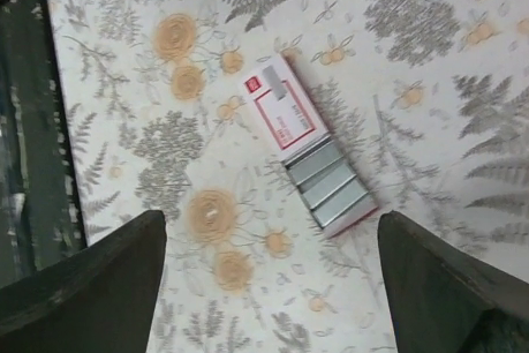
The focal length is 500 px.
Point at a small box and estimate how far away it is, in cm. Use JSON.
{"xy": [335, 196], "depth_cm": 32.4}
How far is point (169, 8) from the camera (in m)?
0.403
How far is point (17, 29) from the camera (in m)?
0.456
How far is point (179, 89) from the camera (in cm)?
38.8
